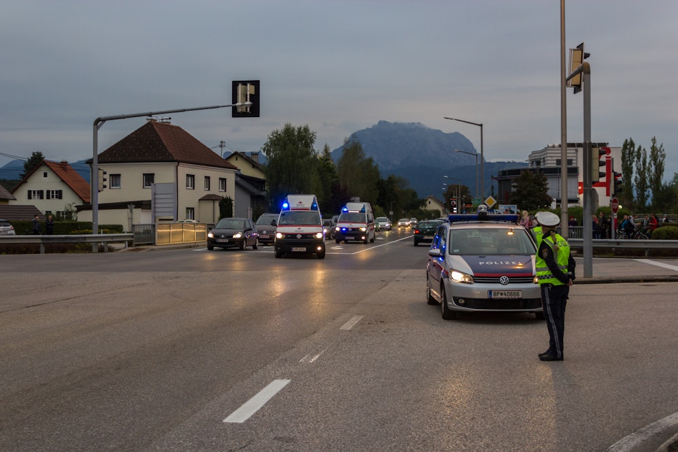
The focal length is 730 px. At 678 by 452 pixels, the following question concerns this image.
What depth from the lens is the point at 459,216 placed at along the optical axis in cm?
1415

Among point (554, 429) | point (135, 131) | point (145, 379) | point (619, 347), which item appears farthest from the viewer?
point (135, 131)

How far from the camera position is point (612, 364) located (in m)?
7.80

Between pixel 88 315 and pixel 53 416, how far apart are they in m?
6.39

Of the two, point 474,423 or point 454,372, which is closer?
point 474,423

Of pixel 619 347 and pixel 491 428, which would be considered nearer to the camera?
pixel 491 428

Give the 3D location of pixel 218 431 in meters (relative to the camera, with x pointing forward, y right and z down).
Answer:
(5.18, -0.86, 1.47)

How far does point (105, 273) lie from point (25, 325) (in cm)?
966

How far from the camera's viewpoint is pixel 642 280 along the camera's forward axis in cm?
1805

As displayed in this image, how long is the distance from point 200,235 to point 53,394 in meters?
37.8

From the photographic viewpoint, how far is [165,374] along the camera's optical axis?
715 centimetres

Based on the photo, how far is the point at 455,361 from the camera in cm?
789

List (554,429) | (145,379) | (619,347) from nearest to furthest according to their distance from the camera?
(554,429) < (145,379) < (619,347)

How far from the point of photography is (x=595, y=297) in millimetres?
14586

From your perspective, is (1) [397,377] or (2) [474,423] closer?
(2) [474,423]

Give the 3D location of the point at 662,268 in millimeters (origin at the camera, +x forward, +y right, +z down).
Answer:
(21672, 9673, 1271)

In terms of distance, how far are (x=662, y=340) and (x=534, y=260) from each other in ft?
7.86

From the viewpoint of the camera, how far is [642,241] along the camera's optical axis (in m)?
27.2

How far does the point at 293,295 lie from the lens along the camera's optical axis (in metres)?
14.9

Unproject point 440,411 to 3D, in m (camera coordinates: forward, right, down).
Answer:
(5.78, 0.81, 1.48)

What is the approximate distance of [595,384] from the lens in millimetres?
6824

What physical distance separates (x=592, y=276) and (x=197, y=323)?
37.0 ft

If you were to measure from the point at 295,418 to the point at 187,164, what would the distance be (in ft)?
202
